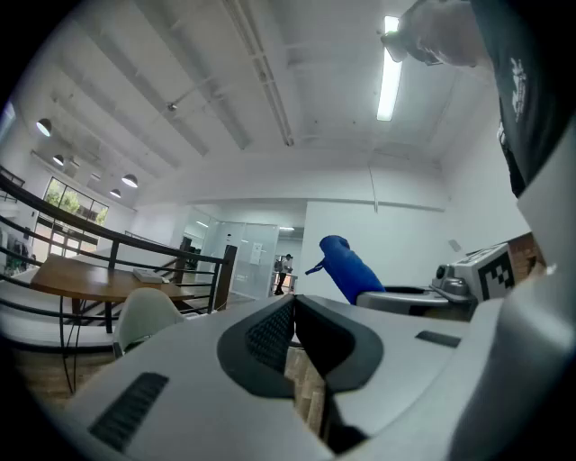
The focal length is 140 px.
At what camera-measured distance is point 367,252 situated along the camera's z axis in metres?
1.59

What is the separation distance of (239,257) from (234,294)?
1.16 metres

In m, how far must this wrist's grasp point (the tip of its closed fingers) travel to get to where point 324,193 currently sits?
2.01

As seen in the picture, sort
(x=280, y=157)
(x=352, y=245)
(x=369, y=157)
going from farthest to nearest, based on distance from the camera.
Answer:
(x=280, y=157), (x=369, y=157), (x=352, y=245)

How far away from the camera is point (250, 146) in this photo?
2.84m

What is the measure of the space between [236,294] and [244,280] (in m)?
0.51

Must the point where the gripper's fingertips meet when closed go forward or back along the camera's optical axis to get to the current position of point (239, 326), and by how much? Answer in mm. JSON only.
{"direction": "back", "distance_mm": 52}

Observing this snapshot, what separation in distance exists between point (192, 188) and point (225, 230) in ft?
6.62

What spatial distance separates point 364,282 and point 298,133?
2768 millimetres

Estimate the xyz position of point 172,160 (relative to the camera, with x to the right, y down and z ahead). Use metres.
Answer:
(-3.729, -2.194, 3.221)

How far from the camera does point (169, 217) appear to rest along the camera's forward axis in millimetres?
3204

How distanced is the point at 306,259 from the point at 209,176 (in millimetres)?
2932

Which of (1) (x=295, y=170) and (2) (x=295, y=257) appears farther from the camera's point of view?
(2) (x=295, y=257)

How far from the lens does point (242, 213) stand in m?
4.49

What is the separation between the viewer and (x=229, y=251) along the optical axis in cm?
216.6

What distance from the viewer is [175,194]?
10.179 ft

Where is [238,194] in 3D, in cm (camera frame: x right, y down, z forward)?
(-95.8, -67.2, 240.3)

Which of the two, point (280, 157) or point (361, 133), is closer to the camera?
point (361, 133)

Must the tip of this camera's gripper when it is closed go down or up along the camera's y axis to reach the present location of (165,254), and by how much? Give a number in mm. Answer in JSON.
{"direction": "down", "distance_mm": 199}

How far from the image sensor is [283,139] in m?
2.32

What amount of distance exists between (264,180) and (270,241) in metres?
2.22

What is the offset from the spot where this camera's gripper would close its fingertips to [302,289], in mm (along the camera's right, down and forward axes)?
(158, 740, 1610)

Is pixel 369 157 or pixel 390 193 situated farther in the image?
pixel 369 157

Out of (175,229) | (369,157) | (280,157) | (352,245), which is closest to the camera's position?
(352,245)

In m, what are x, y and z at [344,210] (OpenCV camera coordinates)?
(0.766, -0.282, 1.851)

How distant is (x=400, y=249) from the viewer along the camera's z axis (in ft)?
4.84

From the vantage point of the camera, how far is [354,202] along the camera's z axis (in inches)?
72.51
